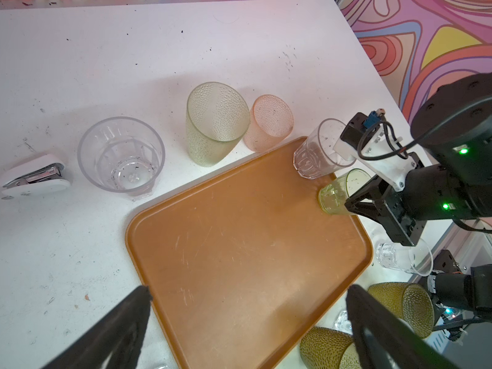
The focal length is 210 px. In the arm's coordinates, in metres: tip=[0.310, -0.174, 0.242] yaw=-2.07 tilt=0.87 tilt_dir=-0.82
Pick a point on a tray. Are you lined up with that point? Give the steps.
Tray: pixel (239, 239)
Going straight down, the gripper lands at: (191, 274)
Offset right in the image ≈ 0.071 m
Offset up in the image ≈ 0.047 m
Image right, in the arm's axes = (cos(yaw), sin(yaw)) = (cos(-2.07), sin(-2.07)) = (-0.479, -0.878)
Image up, in the arm's axes = (-sin(yaw), cos(yaw)) = (0.878, -0.479)
Move = offset right × image right + offset up × image up = 0.071 × (-0.479, -0.878) + 0.047 × (0.878, -0.479) = (0.007, -0.085) m
New position = tip + move = (0.310, -0.174) + (0.007, -0.085) = (0.317, -0.259) m
Distance to move = √(0.007² + (-0.085)²) = 0.085 m
Lined up (within 0.02 m)? 0.085 ≥ 0.02, so no
